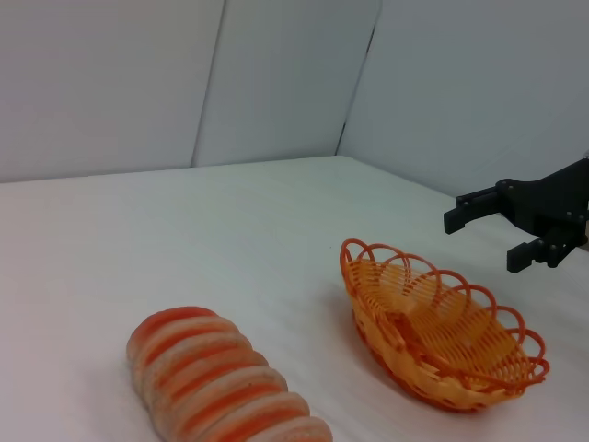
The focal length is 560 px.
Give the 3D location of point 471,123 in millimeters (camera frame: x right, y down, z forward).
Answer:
(281, -153, 865)

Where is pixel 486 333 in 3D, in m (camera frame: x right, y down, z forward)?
(0.139, 0.078, 0.397)

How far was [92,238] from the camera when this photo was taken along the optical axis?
1.436ft

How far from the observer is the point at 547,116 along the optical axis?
2.644ft

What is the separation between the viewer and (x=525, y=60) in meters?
0.807

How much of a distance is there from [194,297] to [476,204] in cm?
25.0

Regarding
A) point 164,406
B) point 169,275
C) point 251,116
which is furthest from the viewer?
point 251,116

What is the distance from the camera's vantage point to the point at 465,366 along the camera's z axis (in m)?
0.377

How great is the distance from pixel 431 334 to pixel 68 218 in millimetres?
299

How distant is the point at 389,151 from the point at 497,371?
24.72 inches

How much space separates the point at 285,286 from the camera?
0.448m

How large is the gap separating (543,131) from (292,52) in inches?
14.87

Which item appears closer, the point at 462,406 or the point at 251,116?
the point at 462,406

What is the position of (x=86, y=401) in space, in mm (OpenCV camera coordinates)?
(-98, 87, 274)

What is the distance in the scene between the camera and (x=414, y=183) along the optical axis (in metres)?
0.929

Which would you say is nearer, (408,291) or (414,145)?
(408,291)

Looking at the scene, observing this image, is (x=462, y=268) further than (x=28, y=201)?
Yes

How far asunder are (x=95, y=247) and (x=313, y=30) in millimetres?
489

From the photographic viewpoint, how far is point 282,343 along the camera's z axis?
369 millimetres

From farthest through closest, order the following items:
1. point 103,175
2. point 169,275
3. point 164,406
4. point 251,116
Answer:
point 251,116 > point 103,175 > point 169,275 > point 164,406

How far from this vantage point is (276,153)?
32.70 inches

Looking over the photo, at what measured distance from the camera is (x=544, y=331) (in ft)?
1.642

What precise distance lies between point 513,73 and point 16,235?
2.296ft
